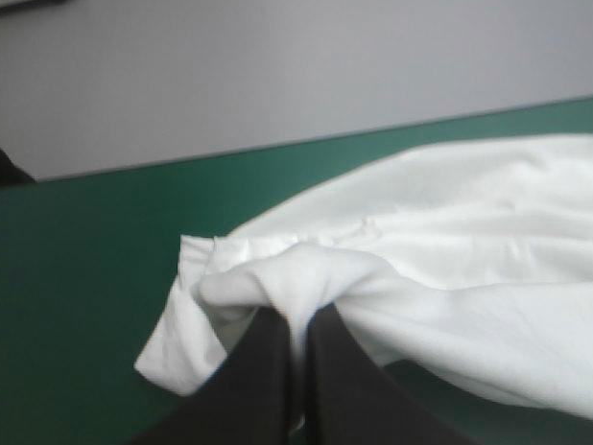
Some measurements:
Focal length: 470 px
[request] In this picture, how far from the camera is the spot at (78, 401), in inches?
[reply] 12.8 inches, roughly.
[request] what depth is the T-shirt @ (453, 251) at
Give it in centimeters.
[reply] It's about 31.9 centimeters away.
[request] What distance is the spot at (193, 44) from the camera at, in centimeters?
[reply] 118.7 centimeters.
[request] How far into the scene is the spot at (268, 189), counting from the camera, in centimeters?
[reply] About 38.3 centimeters from the camera.
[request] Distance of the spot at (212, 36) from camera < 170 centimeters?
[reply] yep
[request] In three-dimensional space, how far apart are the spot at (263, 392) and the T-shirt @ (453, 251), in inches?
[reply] I'd say 10.6 inches.
